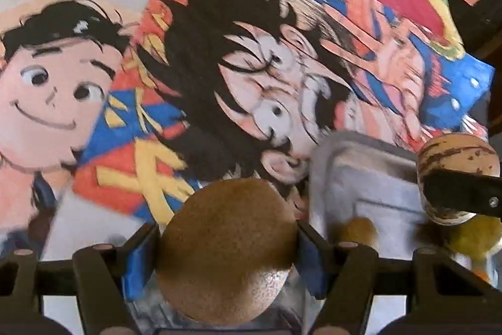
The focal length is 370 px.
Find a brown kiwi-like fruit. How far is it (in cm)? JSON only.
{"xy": [228, 247], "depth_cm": 12.1}
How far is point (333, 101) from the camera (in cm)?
26.9
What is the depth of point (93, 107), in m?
0.195
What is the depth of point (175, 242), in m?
0.126
